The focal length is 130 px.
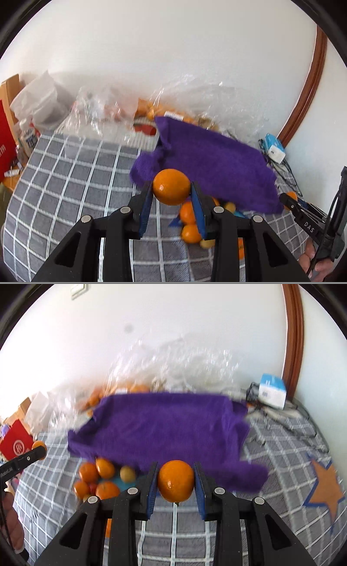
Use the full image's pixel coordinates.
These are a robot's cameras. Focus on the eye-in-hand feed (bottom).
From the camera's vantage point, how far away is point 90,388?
393mm

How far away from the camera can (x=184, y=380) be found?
1.143ft

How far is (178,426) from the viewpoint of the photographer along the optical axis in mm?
279

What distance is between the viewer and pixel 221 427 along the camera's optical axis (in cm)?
26.3

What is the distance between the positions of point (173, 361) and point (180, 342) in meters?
0.073

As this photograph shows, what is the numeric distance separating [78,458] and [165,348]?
1.302 feet

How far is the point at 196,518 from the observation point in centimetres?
14.9

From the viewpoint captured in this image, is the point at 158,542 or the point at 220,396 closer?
the point at 158,542

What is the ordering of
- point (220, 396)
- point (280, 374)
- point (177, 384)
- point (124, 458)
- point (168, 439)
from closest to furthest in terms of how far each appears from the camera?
point (124, 458), point (168, 439), point (220, 396), point (177, 384), point (280, 374)

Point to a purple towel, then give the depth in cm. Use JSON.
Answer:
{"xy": [161, 427], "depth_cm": 28.1}

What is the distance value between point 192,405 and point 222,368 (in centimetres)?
15.4

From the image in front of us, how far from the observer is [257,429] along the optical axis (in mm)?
246

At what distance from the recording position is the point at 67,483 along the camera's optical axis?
189mm

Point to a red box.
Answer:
[16,443]

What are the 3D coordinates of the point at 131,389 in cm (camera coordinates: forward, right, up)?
(37.1, -13.4, 12.7)

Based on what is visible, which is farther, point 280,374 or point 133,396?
point 280,374

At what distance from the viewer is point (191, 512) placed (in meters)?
0.157

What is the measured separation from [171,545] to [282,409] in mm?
422

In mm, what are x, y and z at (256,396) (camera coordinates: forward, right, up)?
(352, 252, 112)
